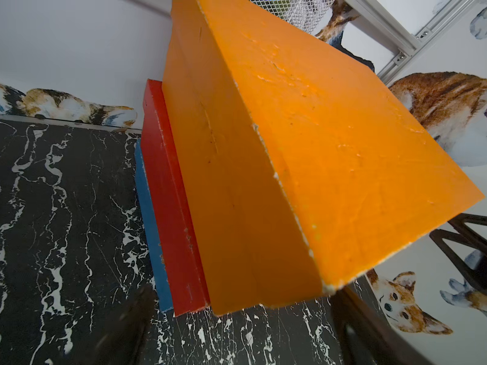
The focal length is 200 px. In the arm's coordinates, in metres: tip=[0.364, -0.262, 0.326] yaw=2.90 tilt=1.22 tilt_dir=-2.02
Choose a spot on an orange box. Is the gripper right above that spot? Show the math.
Orange box: pixel (318, 176)
Going straight down, the gripper lands at: (143, 339)
Offset right in the picture ~ 0.018 m
Offset up in the picture ~ 0.044 m
Picture right, in the arm's axes = (cos(yaw), sin(yaw)) = (cos(2.90), sin(2.90)) = (-0.971, 0.239)
Picture up, in the arm's axes = (-sin(yaw), cos(yaw)) = (-0.239, -0.971)
Move = offset right * picture right + offset up * picture up = 0.018 * (-0.971, 0.239) + 0.044 * (-0.239, -0.971) = (-0.028, -0.038) m
Target = tip + move = (0.364, -0.262) + (-0.028, -0.038) = (0.336, -0.300) m
Length of the move = sqrt((-0.028)**2 + (-0.038)**2) = 0.047 m
Lined up (within 0.02 m)? 0.047 >= 0.02, so no
